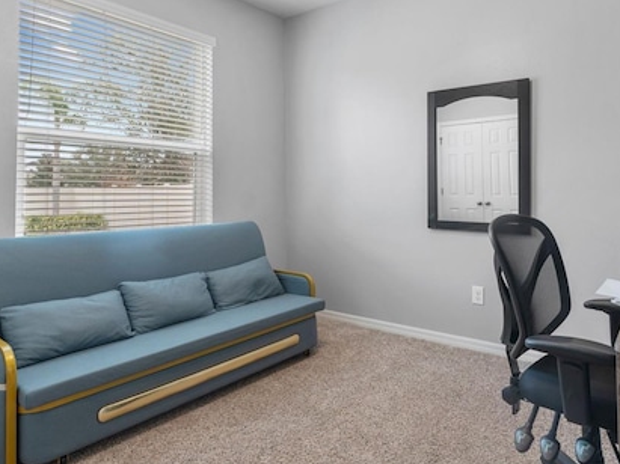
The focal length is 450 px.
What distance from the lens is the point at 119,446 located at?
208 cm

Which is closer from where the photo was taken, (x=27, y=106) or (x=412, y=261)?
(x=27, y=106)

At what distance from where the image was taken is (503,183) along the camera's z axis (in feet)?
9.85

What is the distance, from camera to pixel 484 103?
303 cm

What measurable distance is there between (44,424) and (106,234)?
45.1 inches

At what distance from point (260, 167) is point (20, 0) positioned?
2109mm

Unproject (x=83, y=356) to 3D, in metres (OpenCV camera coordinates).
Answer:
(-1.06, 0.58, 2.14)

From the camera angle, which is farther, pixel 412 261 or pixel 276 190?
pixel 276 190

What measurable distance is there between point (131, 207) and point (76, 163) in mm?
474

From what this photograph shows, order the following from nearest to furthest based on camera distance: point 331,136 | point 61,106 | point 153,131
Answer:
1. point 61,106
2. point 153,131
3. point 331,136

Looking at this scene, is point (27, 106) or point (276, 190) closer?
point (27, 106)

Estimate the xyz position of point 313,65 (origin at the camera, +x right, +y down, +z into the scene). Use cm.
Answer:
(3, -152, 397)

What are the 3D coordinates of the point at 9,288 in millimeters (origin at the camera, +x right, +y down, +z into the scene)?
(-1474, 271, 2211)

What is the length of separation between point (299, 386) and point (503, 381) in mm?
1201

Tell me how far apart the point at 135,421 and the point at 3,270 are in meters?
0.98

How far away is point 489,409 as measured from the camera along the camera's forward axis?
2436 millimetres

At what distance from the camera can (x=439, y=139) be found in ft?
10.7

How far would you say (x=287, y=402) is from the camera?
2.50 meters

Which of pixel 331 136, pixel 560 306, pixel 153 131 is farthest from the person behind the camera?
pixel 331 136

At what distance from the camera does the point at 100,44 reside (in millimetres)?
2771

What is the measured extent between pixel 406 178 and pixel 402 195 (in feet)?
0.44

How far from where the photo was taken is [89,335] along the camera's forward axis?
2.25 meters

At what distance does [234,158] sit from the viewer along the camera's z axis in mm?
3763
